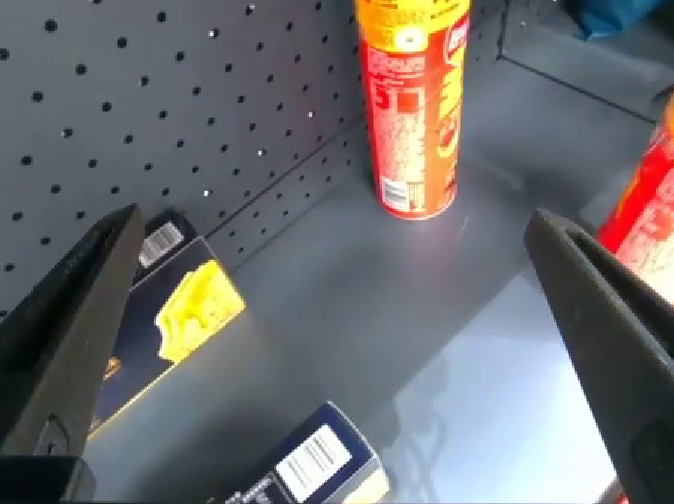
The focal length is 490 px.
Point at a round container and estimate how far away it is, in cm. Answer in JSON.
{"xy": [411, 6], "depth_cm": 28.5}
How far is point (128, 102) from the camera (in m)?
0.280
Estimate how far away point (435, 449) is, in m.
0.314
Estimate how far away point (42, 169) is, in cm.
27.2
